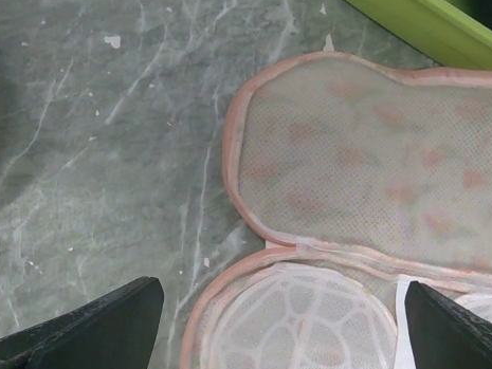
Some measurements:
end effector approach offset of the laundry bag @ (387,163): 21.6 centimetres
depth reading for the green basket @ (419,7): 35.1 centimetres
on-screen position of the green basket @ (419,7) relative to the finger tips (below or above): above
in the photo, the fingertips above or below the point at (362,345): above
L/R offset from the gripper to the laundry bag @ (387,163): right 7.8 centimetres
